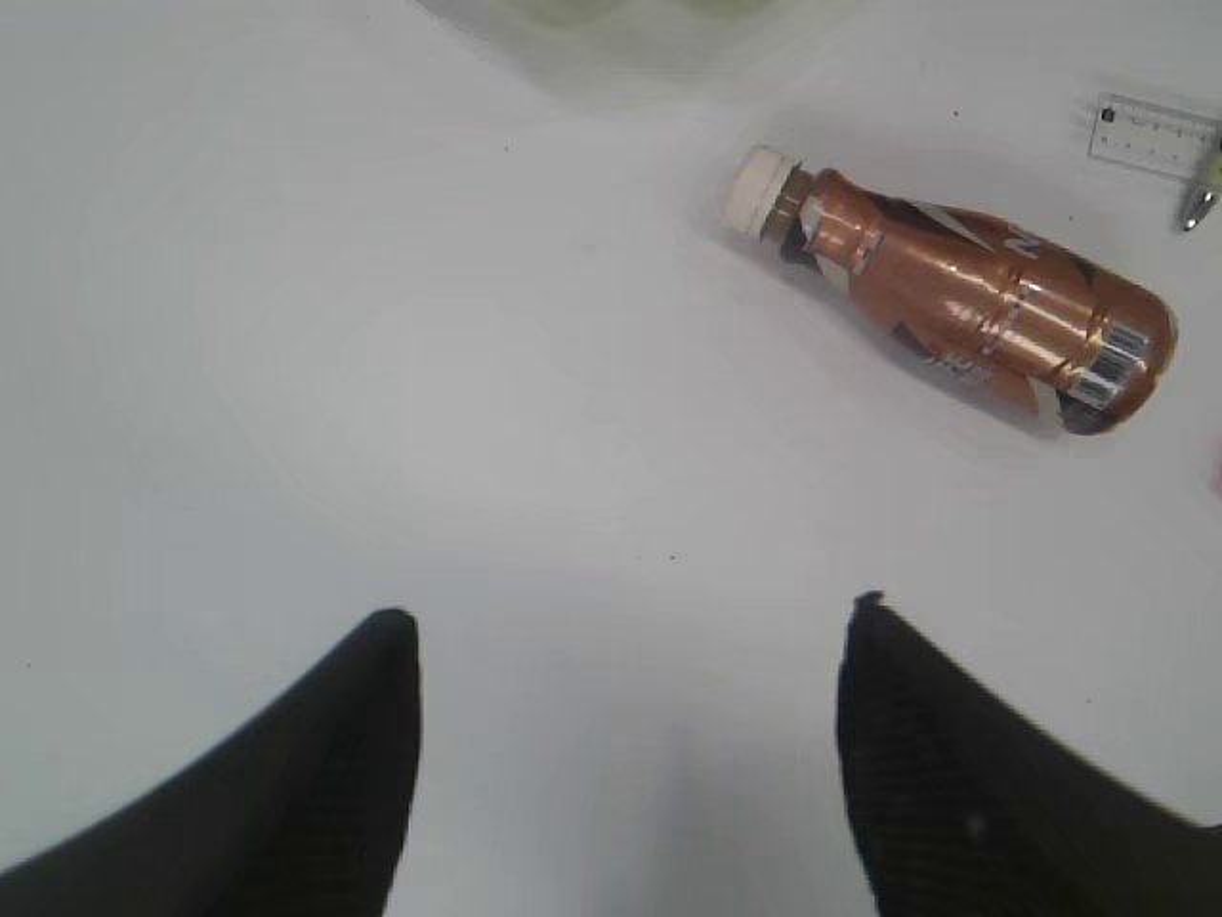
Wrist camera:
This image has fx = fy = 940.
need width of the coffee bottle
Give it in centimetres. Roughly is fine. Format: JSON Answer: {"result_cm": 5}
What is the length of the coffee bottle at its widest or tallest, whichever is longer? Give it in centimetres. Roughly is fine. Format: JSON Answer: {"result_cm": 16}
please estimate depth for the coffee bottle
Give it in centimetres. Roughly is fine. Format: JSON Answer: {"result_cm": 33}
